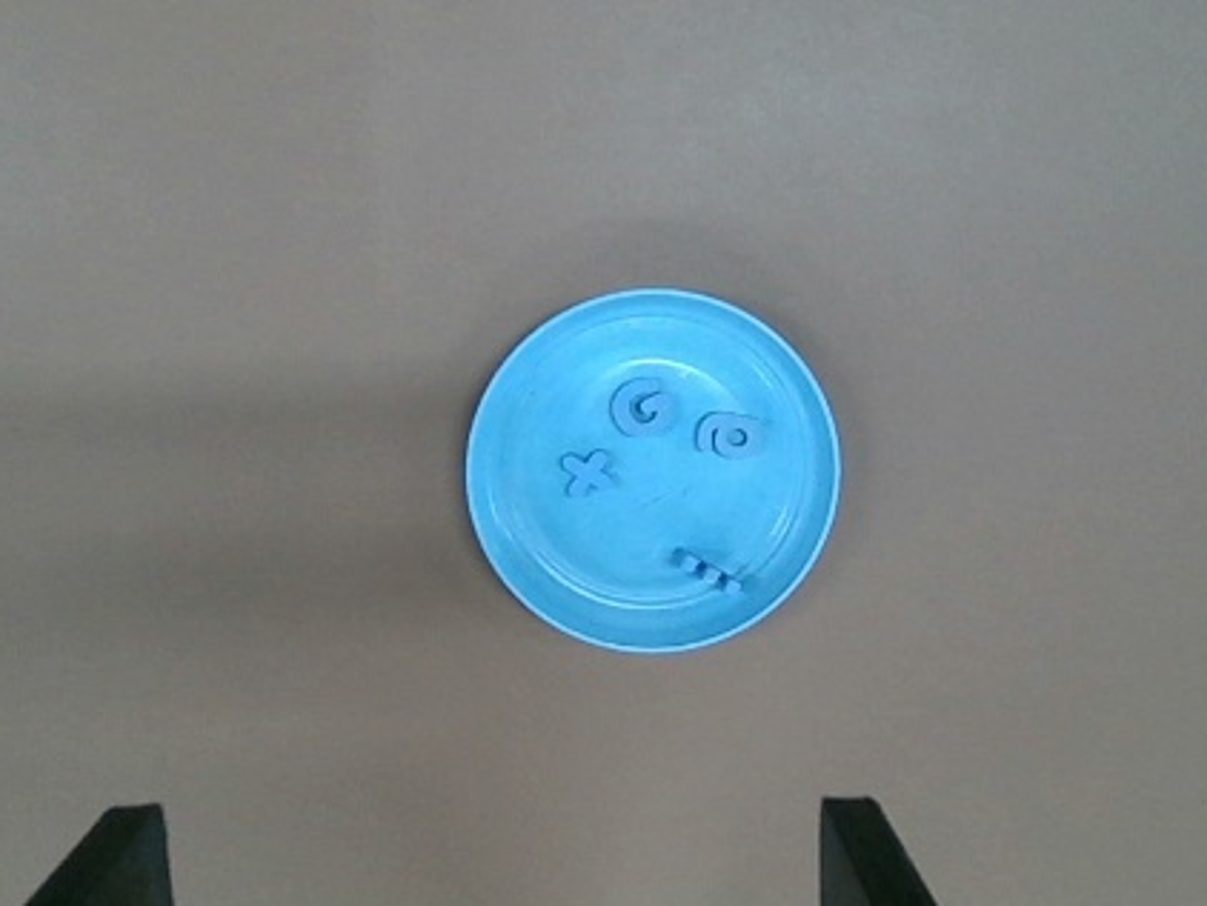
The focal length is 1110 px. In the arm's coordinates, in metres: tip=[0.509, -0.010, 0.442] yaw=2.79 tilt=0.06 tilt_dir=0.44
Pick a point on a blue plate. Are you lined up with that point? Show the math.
Blue plate: pixel (653, 458)
Spot straight below the gripper: (575, 397)
Error right in the image ≈ 0.042 m
Error up in the image ≈ -0.034 m
Image right, in the arm's axes = (cos(yaw), sin(yaw)) = (cos(2.79), sin(2.79)) = (-0.939, 0.344)
Image up, in the arm's axes = (-sin(yaw), cos(yaw)) = (-0.344, -0.939)
Move = error right * image right + error up * image up = 0.042 * (-0.939, 0.344) + (-0.034) * (-0.344, -0.939) = (-0.028, 0.046) m
Goal = tip + move = (0.509, -0.010) + (-0.028, 0.046) = (0.481, 0.036) m
Length of the move = sqrt((-0.028)^2 + 0.046^2) = 0.054 m
Lined up (within 0.02 m)? 0.054 >= 0.02, so no
